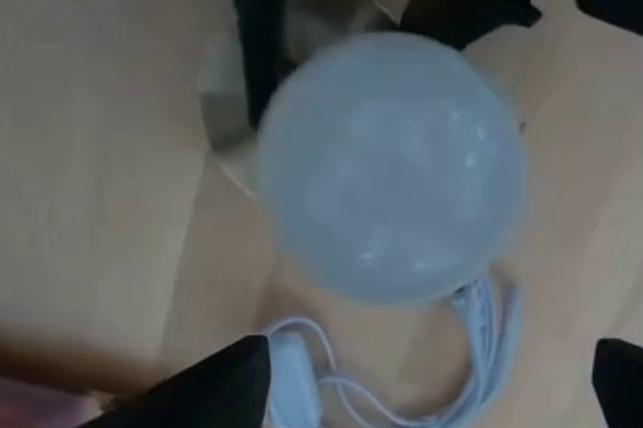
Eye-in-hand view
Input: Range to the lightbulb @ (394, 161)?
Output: About 11.2 cm.
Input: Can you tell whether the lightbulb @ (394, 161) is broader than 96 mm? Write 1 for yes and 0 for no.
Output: 0
